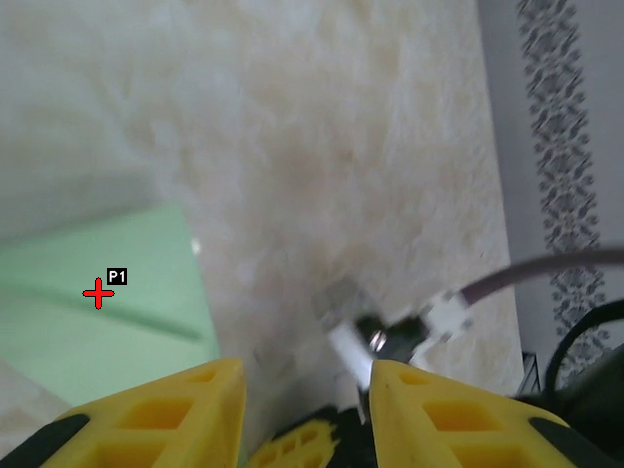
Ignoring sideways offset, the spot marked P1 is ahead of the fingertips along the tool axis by 52 mm.
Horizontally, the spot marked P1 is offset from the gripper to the left.
